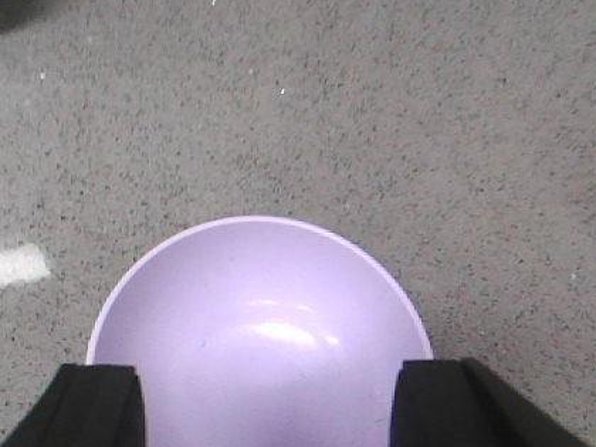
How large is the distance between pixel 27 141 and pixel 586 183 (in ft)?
1.029

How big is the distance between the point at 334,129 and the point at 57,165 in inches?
6.13

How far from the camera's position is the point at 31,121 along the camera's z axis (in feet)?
1.266

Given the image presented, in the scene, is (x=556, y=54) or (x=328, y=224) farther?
(x=556, y=54)

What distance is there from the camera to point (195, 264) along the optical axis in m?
0.300

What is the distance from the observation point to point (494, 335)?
0.353 metres

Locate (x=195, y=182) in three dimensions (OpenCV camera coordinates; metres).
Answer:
(-0.055, -0.022, 0.378)

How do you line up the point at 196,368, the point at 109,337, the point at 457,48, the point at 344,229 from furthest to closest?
the point at 457,48, the point at 344,229, the point at 196,368, the point at 109,337

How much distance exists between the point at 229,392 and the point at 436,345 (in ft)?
0.348

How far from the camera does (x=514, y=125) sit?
42.7 cm

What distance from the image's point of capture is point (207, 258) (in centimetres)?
30.2

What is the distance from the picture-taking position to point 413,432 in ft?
0.331

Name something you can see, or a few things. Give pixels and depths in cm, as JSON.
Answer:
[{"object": "lavender bowl", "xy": [257, 317], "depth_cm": 32.0}]

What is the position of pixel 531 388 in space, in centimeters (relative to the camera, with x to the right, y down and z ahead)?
(11.1, 7.8, 34.1)

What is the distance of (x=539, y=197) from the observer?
1.314 feet

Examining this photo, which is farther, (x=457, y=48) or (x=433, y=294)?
(x=457, y=48)

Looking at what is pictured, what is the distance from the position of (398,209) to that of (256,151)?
85 millimetres

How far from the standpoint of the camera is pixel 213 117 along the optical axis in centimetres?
40.3
